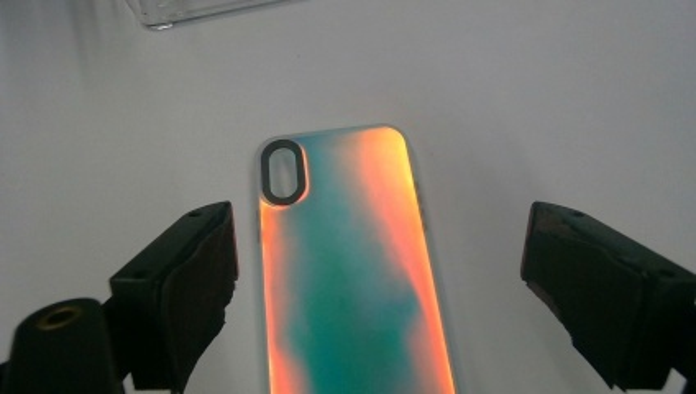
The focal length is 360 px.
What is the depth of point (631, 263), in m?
0.06
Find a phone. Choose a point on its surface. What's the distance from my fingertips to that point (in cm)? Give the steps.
Where the fingertips would meet: pixel (375, 217), depth ≈ 11.2 cm
Phone: pixel (357, 340), depth ≈ 15.1 cm
Ahead = object depth - fingertip depth = 15.1 - 11.2 = 3.9 cm
Right of the fingertips ≈ -0.5 cm
Down from the fingertips ≈ 5.5 cm
Total distance = √(ahead² + right² + down²) = √(3.9² + (-0.5)² + 5.5²) = 6.8 cm
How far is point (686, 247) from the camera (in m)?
0.17
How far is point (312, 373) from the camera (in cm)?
14.7
